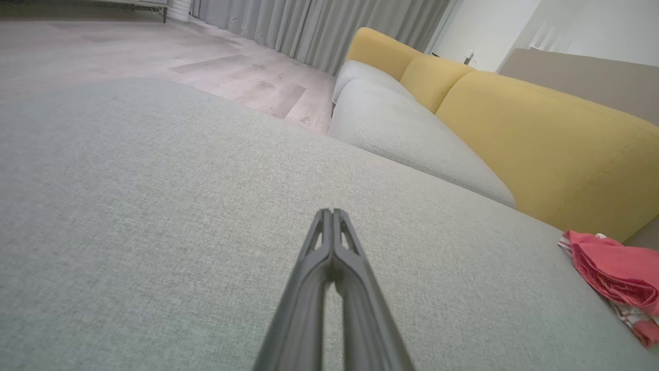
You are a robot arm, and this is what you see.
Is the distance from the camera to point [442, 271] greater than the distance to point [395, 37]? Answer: no
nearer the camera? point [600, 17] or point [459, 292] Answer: Comparing point [600, 17] and point [459, 292], the smaller distance from the camera belongs to point [459, 292].
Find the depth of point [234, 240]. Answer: The estimated depth of point [234, 240] from the camera is 19.0 cm.
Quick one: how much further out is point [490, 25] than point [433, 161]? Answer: The depth of point [490, 25] exceeds that of point [433, 161] by 126.3 cm.
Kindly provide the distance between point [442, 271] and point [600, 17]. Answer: Measured point to point, point [442, 271] and point [600, 17] are 204.8 cm apart.
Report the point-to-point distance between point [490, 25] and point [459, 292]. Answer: Taking depth into account, point [490, 25] and point [459, 292] are 245.0 cm apart.
